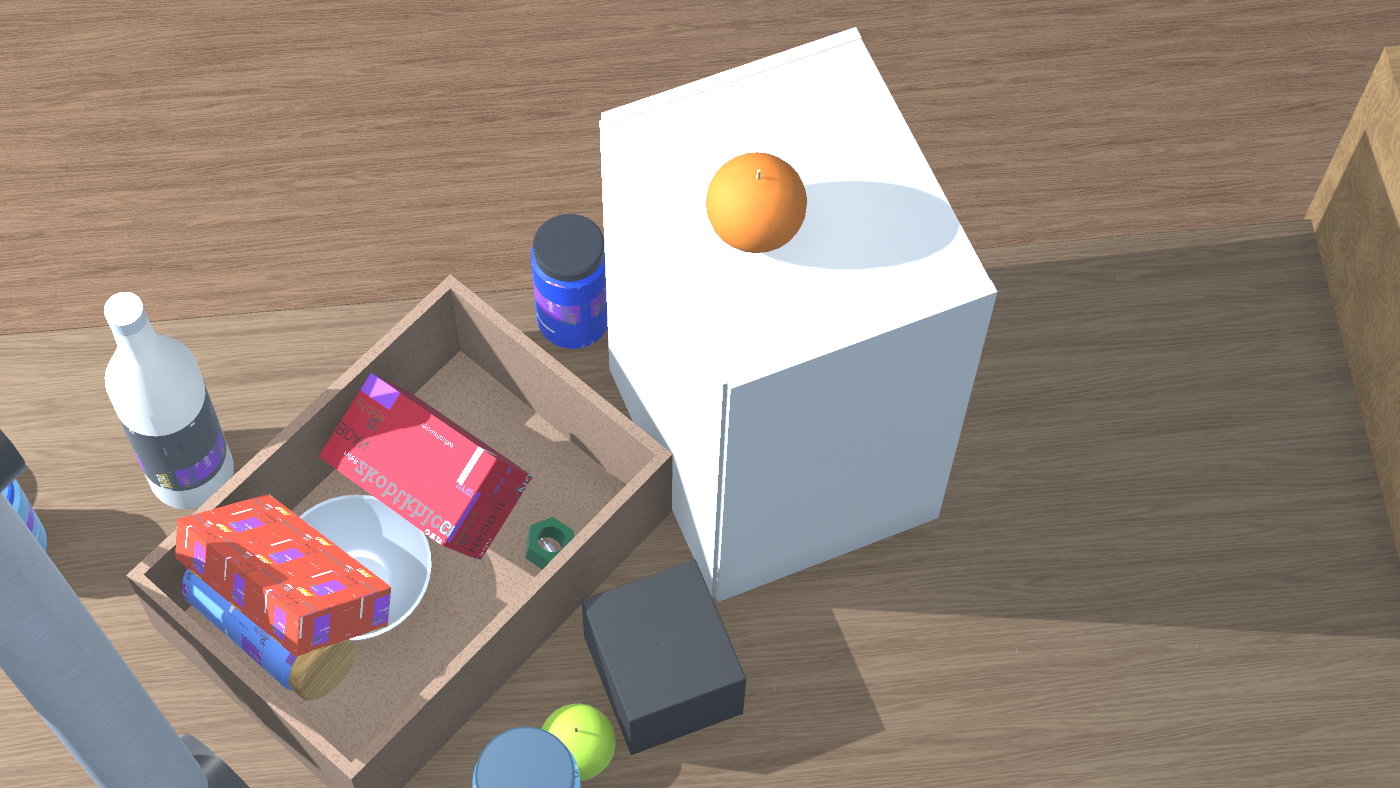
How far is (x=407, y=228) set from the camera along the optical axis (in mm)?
3204

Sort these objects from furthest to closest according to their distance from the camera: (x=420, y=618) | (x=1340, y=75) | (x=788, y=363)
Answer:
(x=1340, y=75), (x=420, y=618), (x=788, y=363)

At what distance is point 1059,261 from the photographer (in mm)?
2237

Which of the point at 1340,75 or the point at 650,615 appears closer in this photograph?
the point at 650,615

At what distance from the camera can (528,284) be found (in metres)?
3.168

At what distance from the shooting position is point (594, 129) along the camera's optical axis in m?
3.279

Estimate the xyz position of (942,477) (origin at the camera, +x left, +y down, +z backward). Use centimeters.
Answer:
(-20.7, 7.1, -203.5)

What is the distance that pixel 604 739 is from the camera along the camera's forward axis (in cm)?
196.9

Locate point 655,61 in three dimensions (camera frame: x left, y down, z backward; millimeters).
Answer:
(62, -464, -3330)

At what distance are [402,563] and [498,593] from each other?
0.287 ft

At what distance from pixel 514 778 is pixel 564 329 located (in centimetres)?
46.4

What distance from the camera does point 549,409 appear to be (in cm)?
212.2

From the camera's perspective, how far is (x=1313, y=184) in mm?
3257

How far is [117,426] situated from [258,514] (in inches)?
9.49

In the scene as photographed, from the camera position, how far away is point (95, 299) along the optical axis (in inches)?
123.93

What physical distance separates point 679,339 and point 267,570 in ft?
1.269

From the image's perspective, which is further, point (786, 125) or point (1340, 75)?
point (1340, 75)

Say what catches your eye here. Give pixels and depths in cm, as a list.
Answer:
- nut [544, 531]: 207.9 cm
- box [663, 656]: 196.2 cm
